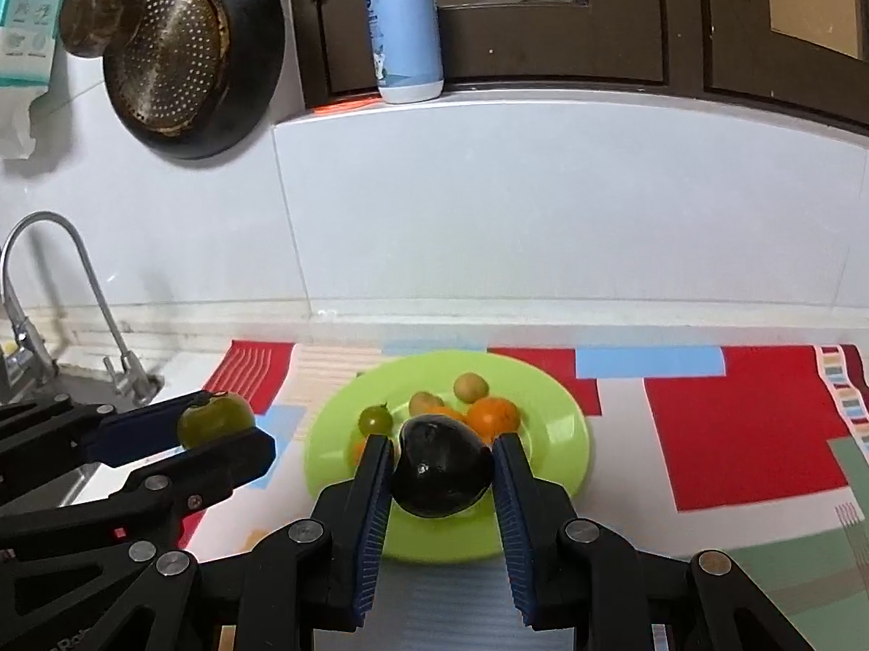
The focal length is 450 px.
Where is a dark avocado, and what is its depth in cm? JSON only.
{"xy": [441, 464], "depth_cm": 11.0}
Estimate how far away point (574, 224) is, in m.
0.378
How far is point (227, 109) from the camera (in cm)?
32.8
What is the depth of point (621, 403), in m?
0.373
